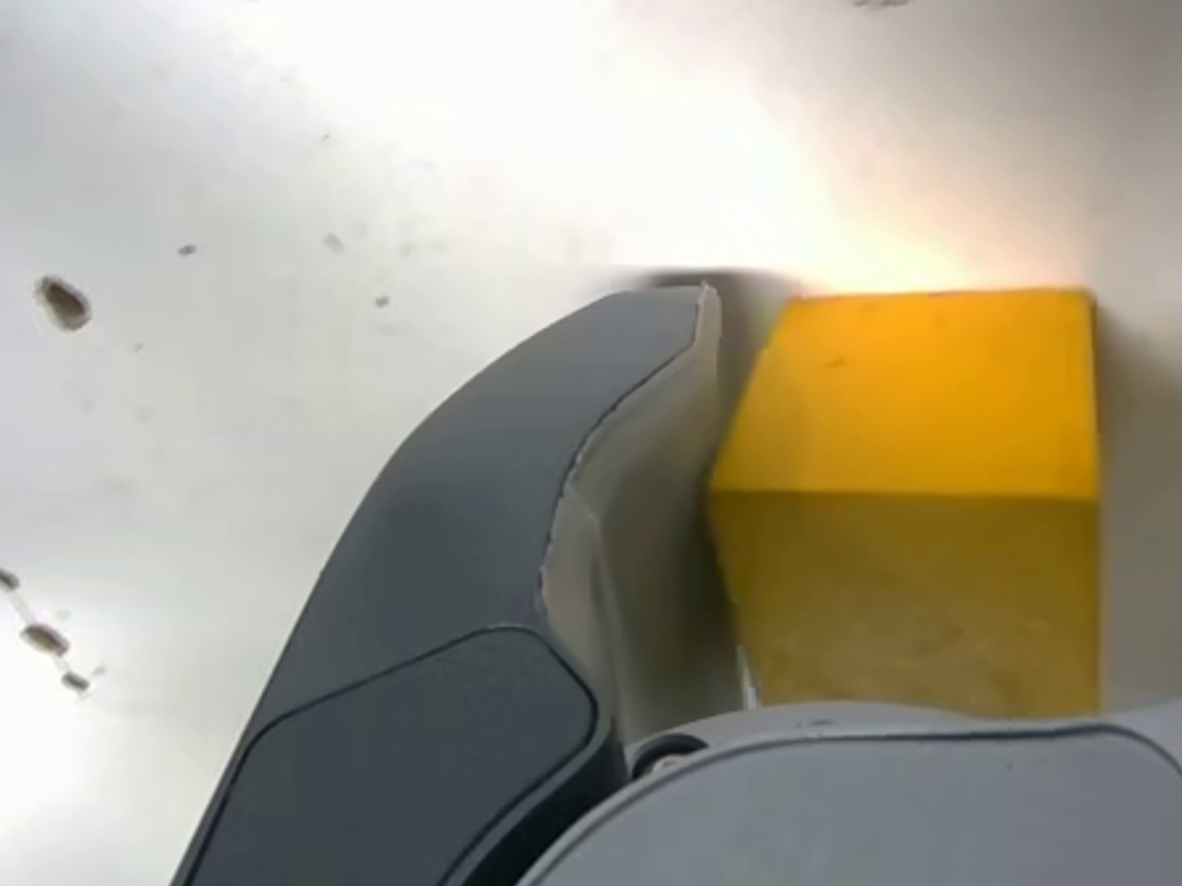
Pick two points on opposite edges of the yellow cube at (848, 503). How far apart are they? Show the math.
Actual size ≈ 4.0 cm
Endpoints: (712, 503), (1096, 503)
Size in the image = 1096 - 712 = 384 px
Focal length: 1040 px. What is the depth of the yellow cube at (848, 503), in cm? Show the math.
Distance = focal length · actual size / size in the image = 1040 · 4.0 / 384 = 10.8 cm
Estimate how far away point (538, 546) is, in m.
0.08
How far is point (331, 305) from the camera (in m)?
0.16
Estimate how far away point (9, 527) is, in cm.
22.5
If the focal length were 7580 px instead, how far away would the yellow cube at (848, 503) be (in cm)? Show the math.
Distance = focal length · actual size / size in the image = 7580 · 4.0 / 384 = 79.0 cm
